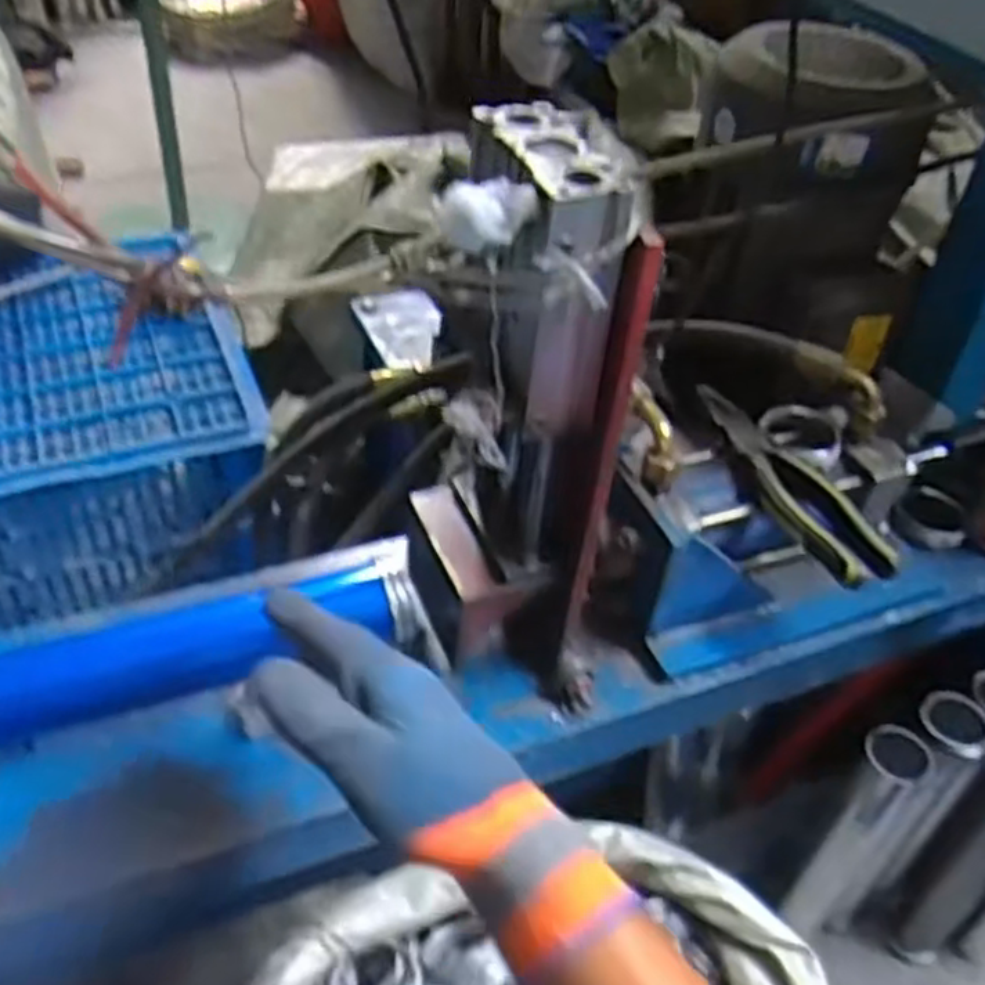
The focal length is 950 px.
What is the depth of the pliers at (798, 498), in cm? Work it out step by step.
Edge pixels: (696, 389), (893, 576)
Real size across the line of sight ≈ 18.7 cm
Size in the image = √((893 - 696)² + (576 - 389)²) = 272 px
Distance from the camera = focal length · real size / size in the image = 950 · 18.7 / 272 = 65.3 cm
